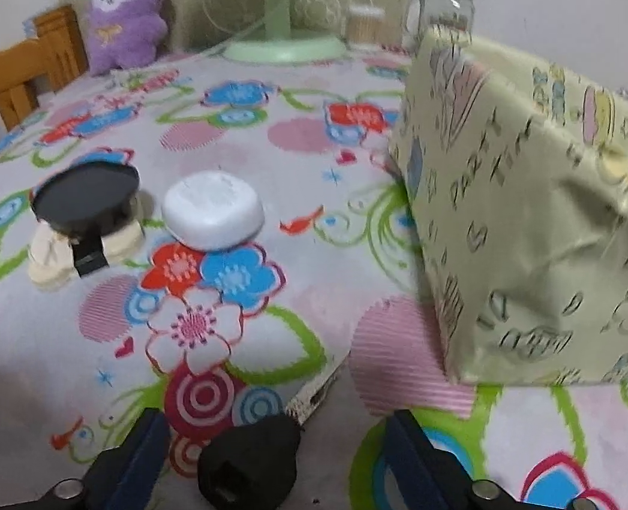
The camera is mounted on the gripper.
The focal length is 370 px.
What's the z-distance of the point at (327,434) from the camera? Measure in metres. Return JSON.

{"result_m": 0.114}

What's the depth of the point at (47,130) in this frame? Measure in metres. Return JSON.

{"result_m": 0.318}

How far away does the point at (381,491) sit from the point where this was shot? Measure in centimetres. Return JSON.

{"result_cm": 9.9}

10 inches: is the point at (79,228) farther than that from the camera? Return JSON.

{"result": false}

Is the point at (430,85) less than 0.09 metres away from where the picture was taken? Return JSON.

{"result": false}

